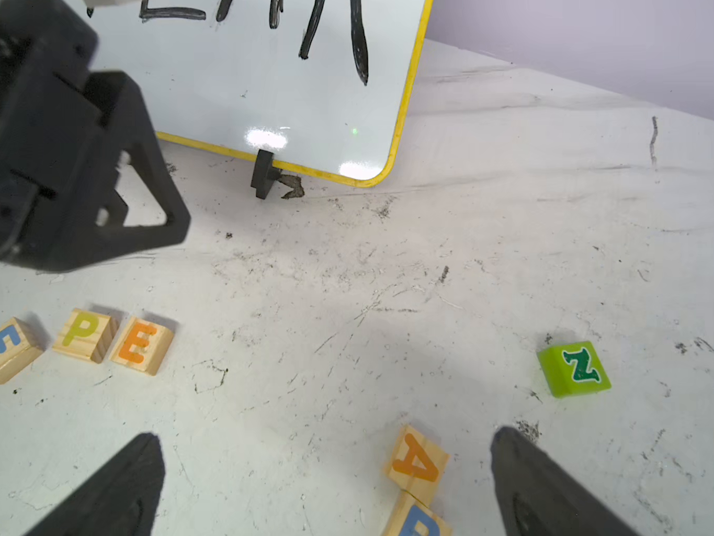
Prompt: Which of the spot at [120, 513] or the spot at [127, 403] is the shorter distance from the camera?
Response: the spot at [120, 513]

Prompt: How far are the spot at [127, 403] and the spot at [645, 383] from each other?
Response: 35.9cm

Prompt: In this picture, how far from the camera is the spot at [275, 44]?
Response: 28.0cm

Prompt: Range to the spot at [645, 383]?
Response: 27.3cm

Prompt: What's the camera's distance to the spot at [17, 97]?
Response: 7.6cm

Prompt: Give me the depth of the spot at [476, 65].
Response: 42.7cm

Prompt: Less than 10cm from the camera: is that where the spot at [35, 303] is?
Response: no

Prompt: The spot at [35, 303] to the spot at [17, 97], how far?
Response: 25.1cm

